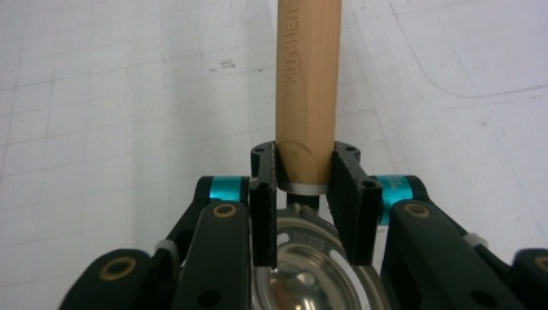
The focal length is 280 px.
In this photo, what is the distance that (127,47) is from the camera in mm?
182

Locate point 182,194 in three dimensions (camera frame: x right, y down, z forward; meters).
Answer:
(-0.048, 0.021, 0.148)

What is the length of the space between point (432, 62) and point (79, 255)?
221mm

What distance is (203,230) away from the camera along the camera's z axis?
6.2cm

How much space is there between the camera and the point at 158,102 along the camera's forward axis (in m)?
0.167

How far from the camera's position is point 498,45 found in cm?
16.8

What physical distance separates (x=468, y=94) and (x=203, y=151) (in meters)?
0.153

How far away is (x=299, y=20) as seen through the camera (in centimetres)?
9.0

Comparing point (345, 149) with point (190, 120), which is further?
point (190, 120)

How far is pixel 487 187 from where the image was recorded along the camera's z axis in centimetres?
14.1

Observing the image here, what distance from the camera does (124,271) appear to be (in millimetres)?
53

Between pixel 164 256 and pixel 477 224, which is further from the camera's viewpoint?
pixel 477 224

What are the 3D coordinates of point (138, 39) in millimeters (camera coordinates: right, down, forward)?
(-89, -76, 184)

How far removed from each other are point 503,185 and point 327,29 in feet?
0.409

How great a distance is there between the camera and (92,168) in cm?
15.6

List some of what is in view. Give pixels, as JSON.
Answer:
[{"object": "small metal strainer", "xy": [310, 274]}]

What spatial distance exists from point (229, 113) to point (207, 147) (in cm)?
2.4

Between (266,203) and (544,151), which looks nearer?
(266,203)
